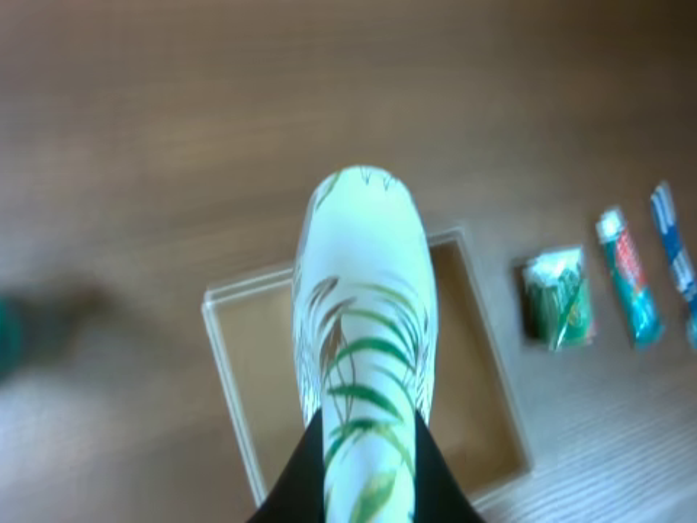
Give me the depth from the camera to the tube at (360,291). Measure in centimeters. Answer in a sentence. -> From the viewpoint of this photo, the tube at (360,291) is 11.7 centimeters away.
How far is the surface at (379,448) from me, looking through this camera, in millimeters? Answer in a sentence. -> The distance between the lens and the surface at (379,448) is 83 millimeters.
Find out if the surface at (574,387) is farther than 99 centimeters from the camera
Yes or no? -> No.
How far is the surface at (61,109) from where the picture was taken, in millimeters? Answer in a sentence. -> From the lens, the surface at (61,109) is about 383 millimeters away.
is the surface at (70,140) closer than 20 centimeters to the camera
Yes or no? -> No.
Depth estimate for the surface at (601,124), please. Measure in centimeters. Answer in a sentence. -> In camera coordinates, the surface at (601,124) has a depth of 52.9 centimeters.
